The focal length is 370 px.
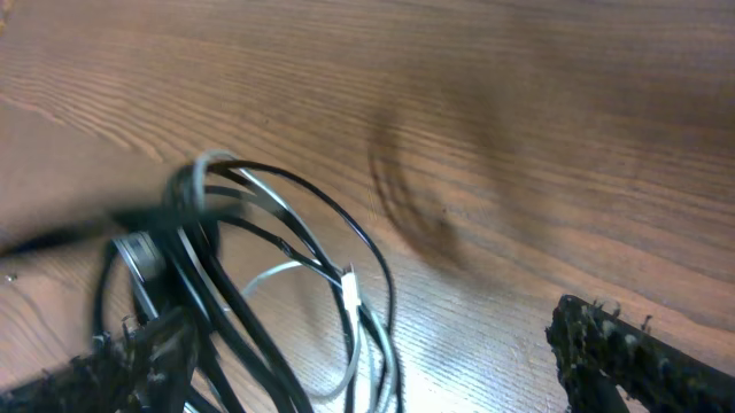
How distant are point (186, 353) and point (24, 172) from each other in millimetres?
645

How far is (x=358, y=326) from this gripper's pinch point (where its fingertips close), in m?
0.200

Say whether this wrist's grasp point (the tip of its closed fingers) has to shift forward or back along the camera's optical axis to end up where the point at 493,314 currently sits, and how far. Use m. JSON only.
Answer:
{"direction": "forward", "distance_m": 0.152}

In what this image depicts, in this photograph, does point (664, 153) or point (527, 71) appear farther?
point (527, 71)

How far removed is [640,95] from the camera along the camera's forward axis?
228 mm

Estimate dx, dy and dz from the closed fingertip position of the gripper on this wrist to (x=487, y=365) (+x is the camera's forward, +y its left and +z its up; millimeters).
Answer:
(149, -81, -71)

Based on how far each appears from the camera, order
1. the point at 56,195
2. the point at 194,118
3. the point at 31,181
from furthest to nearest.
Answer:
1. the point at 31,181
2. the point at 56,195
3. the point at 194,118

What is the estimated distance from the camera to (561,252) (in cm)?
23.5

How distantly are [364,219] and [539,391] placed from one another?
0.164m

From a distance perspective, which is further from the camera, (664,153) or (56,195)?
(56,195)

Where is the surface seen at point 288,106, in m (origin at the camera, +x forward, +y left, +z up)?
(0.344, 0.069, 0.091)

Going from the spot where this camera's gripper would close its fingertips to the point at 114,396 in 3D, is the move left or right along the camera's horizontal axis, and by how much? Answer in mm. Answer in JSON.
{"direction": "left", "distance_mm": 42}

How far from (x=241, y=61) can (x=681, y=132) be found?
36.6 cm

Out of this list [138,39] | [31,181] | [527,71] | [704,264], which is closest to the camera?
[704,264]

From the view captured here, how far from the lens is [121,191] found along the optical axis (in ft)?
1.424

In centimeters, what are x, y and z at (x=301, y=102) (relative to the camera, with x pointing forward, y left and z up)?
(33.8, 5.7, 9.3)

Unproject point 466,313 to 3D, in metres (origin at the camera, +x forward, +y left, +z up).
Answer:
(0.254, -0.070, -0.074)

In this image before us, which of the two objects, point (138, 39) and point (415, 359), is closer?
point (415, 359)

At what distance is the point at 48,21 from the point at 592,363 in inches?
31.10

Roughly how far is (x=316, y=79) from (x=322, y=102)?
0.024 metres

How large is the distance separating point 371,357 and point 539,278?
13.2cm

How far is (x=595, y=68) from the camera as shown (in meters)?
0.241

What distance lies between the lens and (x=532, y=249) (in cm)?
24.2

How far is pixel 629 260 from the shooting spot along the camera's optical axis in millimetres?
219

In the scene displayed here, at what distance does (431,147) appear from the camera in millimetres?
281

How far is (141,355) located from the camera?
7.0cm

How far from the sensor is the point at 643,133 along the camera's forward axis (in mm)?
225
